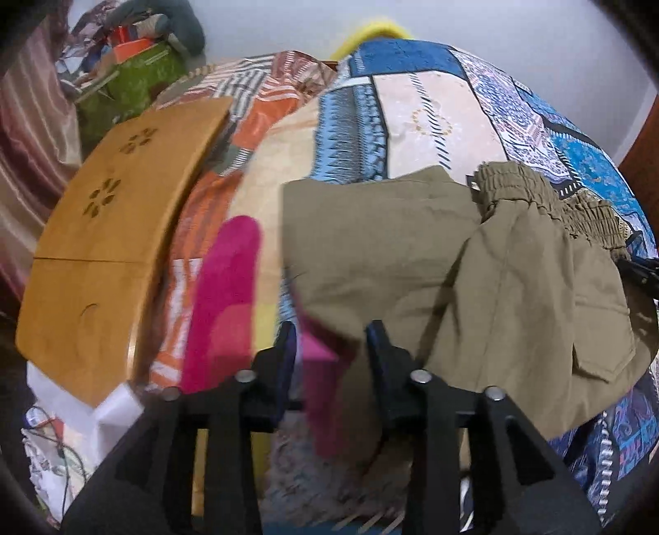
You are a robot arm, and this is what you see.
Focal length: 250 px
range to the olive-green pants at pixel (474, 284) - 12 centimetres
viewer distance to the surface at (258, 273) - 16 centimetres
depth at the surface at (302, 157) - 27 centimetres
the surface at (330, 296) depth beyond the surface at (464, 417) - 8 centimetres
